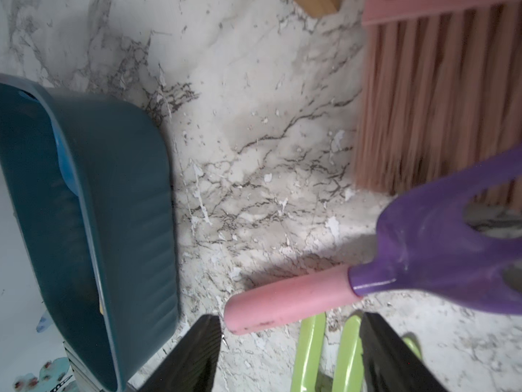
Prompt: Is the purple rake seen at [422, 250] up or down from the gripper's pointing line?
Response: up

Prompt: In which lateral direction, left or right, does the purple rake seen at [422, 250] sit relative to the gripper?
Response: right

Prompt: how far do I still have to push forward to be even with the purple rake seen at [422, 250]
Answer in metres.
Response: around 0.008 metres

